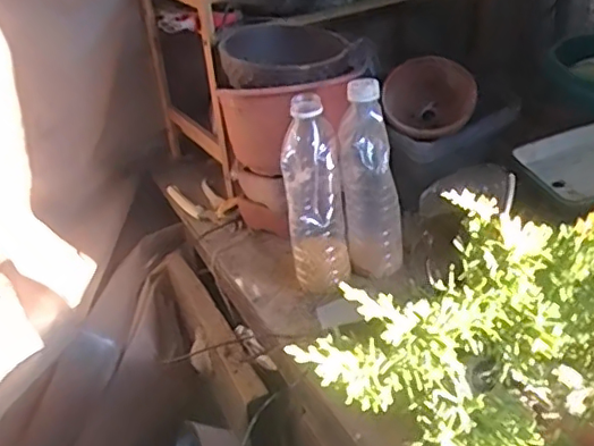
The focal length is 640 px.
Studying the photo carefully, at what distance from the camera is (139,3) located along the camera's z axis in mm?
879

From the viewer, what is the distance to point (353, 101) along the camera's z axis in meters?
0.627

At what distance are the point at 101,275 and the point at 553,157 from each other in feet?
1.946

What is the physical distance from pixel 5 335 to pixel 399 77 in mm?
537

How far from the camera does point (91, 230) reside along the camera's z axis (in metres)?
0.942

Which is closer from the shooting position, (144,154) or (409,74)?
(409,74)

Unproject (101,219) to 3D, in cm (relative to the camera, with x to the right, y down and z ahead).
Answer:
(-28.7, -0.6, 95.3)

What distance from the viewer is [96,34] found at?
84.3 centimetres

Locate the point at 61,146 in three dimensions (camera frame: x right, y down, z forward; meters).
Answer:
(-0.313, -0.102, 0.860)

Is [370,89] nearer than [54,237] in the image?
Yes

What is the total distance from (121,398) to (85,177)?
0.306m

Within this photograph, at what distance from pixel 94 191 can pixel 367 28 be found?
19.93 inches

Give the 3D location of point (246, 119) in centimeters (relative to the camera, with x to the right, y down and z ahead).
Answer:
(-5.5, -11.3, 70.1)

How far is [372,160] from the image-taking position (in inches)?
25.18

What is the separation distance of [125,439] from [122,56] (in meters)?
0.515

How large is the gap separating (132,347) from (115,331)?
0.029 metres

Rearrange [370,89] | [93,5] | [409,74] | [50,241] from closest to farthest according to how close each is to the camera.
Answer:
[370,89] < [409,74] < [93,5] < [50,241]

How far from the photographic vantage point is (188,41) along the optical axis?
1023 mm

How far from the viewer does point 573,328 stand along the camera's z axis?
0.635 feet

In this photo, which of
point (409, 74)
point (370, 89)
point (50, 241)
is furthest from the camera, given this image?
point (50, 241)

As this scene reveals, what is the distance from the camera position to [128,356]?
31.82 inches

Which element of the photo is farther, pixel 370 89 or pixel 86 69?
pixel 86 69

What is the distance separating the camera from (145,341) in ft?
2.698
